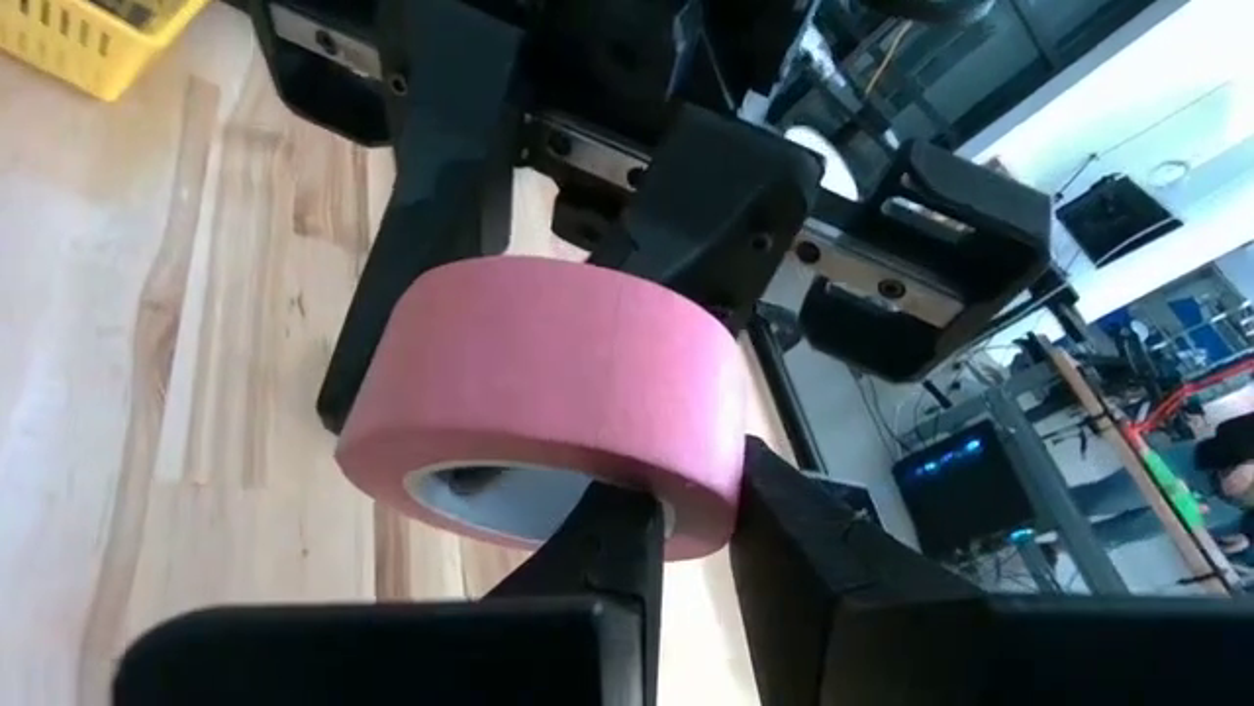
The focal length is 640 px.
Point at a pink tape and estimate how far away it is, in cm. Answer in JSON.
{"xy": [551, 365], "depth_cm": 7.7}
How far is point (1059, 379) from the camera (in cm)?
296.4
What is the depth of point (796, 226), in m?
0.12
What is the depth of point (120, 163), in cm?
31.0
